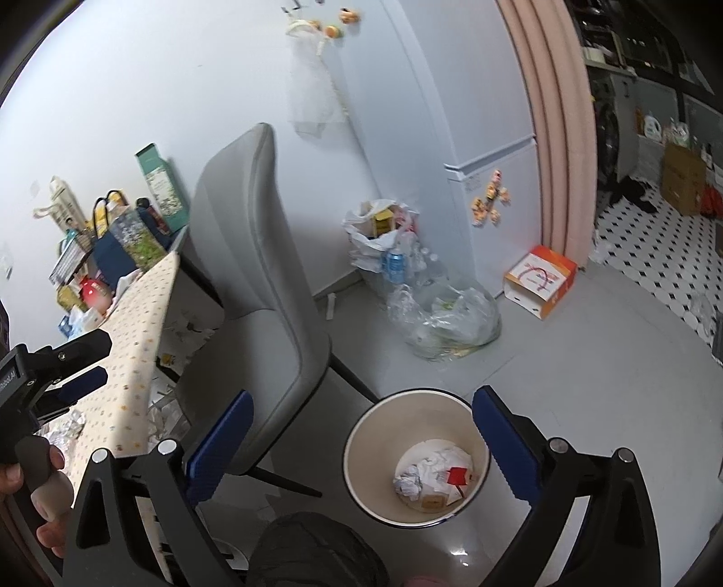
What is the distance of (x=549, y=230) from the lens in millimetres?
934

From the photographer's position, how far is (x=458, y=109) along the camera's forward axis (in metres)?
0.548

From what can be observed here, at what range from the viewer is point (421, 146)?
2.314ft

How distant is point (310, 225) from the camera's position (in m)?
1.147

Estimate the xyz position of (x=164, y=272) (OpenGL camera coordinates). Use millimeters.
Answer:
(-435, 84, -498)

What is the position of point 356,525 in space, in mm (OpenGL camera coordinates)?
(-14, -656, -657)

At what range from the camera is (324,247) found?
1.233 metres

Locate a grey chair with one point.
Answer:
(258,293)

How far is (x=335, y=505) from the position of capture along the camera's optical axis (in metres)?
0.722

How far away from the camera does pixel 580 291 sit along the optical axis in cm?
88.2

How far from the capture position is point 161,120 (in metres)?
0.638

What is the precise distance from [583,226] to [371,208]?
2.874 ft

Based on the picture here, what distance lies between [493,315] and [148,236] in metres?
0.993

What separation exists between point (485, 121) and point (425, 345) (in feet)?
2.430

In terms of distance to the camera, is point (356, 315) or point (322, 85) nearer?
point (322, 85)

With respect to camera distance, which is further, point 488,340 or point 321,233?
point 321,233

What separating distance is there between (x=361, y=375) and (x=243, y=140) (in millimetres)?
866

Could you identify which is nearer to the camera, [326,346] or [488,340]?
[326,346]
